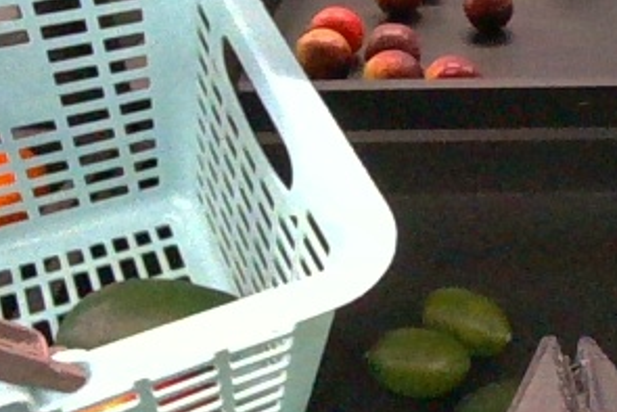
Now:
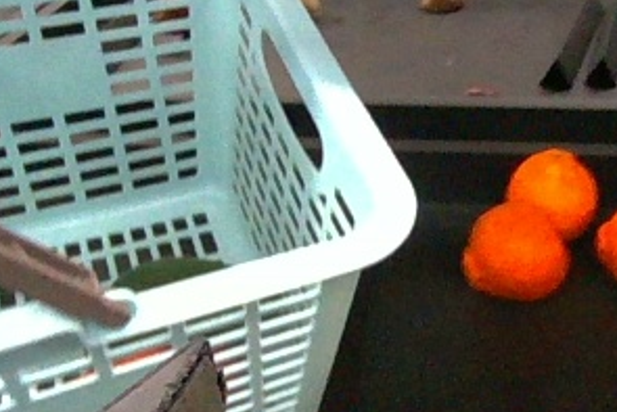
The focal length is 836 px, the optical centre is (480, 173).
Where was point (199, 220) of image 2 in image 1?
[163, 233]
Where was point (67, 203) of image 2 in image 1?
[19, 222]
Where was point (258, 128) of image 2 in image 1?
[221, 138]
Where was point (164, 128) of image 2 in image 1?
[121, 138]
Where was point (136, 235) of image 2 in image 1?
[96, 252]
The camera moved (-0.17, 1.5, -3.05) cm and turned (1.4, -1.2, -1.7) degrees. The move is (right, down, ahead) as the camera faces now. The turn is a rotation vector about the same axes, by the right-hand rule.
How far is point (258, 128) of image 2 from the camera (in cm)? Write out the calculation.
Match in image 1: (221, 138)
Lens distortion: small
Without the rotation = (221, 138) rotated by (-1.4, 1.2, 1.7) degrees = (241, 151)
Parallax in y = 151 - 128 = 23 px
Pixels from centre = 151 - 173 = -22 px
Depth = (focal length * move down - pixels from centre * move ahead) / parallax = (836 * 1.5 - (-22) * (-3.05)) / 23 = (1254 - 67.1) / 23 = 1186.9 / 23 = 51.6 cm
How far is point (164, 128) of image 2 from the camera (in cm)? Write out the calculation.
Match in image 1: (121, 138)
Lens distortion: small
Without the rotation = (121, 138) rotated by (-1.4, 1.2, 1.7) degrees = (143, 148)
Parallax in x = 143 - 164 = -21 px
Pixels from centre = 143 - 480 = -337 px
Depth = (focal length * move right - pixels from centre * move ahead) / parallax = (836 * (-0.17) - (-337) * (-3.05)) / (-21) = (-142.12 - 1027.85) / (-21) = -1169.97 / (-21) = 55.7 cm
